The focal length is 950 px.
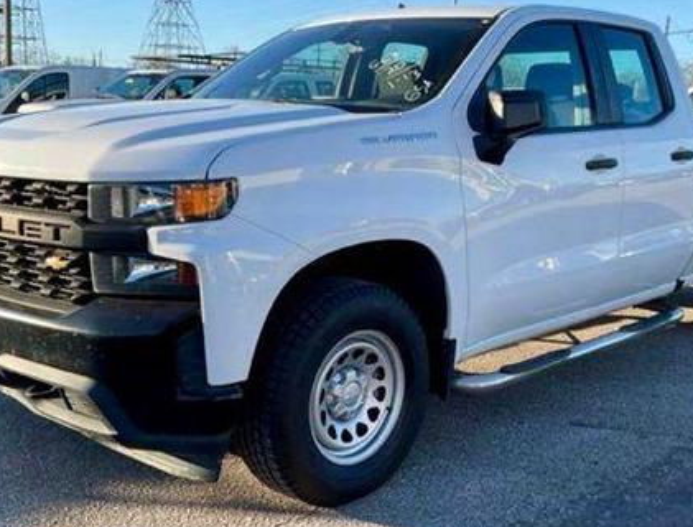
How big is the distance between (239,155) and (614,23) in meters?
2.91

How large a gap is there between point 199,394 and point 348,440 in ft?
2.85

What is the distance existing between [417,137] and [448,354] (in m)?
0.97

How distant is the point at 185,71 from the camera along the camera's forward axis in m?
16.6

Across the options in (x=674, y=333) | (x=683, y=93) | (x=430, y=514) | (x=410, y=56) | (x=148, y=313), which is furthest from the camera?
(x=674, y=333)

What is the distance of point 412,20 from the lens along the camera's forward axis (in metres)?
4.76

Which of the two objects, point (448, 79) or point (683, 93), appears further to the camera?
point (683, 93)

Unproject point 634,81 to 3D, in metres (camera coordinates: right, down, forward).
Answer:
(1.63, -1.03, 5.37)

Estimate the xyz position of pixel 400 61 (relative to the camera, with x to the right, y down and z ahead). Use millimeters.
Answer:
(257, -954, 4487)

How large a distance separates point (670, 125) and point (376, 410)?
266 centimetres

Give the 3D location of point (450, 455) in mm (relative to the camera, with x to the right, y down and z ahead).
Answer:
(477, 882, 4373)

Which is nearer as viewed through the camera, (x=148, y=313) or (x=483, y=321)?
(x=148, y=313)

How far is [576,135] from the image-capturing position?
15.4ft

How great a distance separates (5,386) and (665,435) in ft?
10.1

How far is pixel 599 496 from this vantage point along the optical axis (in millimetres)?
3975

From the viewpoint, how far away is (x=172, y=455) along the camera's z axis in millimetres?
3415

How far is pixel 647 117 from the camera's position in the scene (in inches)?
211

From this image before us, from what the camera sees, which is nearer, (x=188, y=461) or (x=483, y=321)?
(x=188, y=461)

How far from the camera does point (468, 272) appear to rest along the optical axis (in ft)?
13.5

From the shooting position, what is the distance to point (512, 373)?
434 cm

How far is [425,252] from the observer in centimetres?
397

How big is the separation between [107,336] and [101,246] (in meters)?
0.31

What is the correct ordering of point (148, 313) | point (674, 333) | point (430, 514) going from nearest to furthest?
1. point (148, 313)
2. point (430, 514)
3. point (674, 333)
